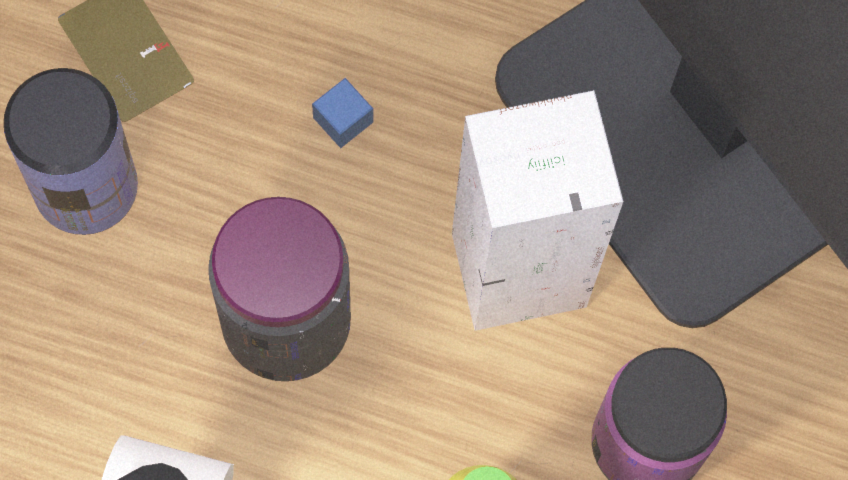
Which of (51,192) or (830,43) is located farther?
(51,192)

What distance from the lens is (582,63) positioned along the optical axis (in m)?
1.395

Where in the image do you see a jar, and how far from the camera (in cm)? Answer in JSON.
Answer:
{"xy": [659, 417], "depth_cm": 122.4}

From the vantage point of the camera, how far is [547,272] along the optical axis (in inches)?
49.53

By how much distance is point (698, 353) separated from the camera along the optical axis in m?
1.349

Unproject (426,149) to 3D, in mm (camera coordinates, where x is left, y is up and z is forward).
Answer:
(-2, 58, 1385)

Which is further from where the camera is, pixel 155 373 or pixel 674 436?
pixel 155 373

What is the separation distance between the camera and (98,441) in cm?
132.3

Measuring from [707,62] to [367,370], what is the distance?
0.921ft

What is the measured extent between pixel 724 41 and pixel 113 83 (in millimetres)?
403

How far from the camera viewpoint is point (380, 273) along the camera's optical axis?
53.53 inches

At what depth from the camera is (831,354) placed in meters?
1.351

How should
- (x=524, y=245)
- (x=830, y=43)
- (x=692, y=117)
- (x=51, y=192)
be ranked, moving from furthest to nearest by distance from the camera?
(x=692, y=117)
(x=51, y=192)
(x=524, y=245)
(x=830, y=43)

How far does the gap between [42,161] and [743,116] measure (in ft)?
1.337

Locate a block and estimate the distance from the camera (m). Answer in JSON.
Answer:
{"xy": [342, 113], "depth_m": 1.362}

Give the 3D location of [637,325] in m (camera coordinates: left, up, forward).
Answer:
(-0.133, -0.053, 1.353)

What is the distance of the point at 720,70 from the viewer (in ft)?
4.143

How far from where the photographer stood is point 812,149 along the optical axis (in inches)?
47.60

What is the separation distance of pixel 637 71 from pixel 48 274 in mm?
395
